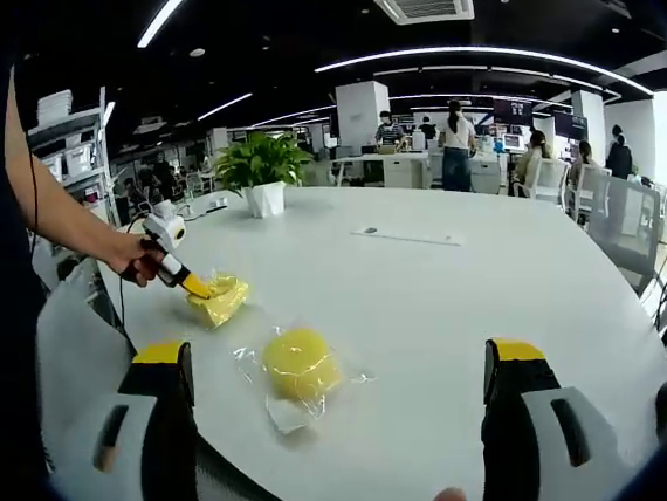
the plant near x=261, y=162 distance from viewpoint: 76.6 cm
farther item, the table near x=454, y=300 vs the surface at x=267, y=385: the table near x=454, y=300
measured depth of the surface at x=465, y=164: 235.2 cm
the plant near x=261, y=162 to the table near x=454, y=300 dist: 70.6 cm
dist the surface at x=421, y=143 to the surface at x=362, y=205: 452.2 cm
the surface at x=521, y=184 observed depth: 192.5 cm
the surface at x=267, y=385 distance from the surface at x=420, y=169: 336.6 cm
range to the surface at x=362, y=205: 96.7 cm
